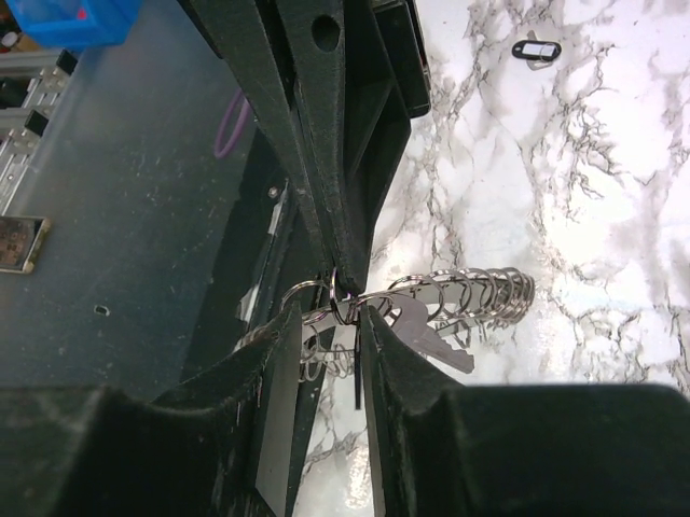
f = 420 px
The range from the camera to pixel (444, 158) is 43 centimetres.
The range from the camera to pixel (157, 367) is 44 centimetres.
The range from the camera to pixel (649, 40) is 41 centimetres.
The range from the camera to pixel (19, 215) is 59 centimetres.
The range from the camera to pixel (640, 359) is 32 centimetres.
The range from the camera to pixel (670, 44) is 40 centimetres.
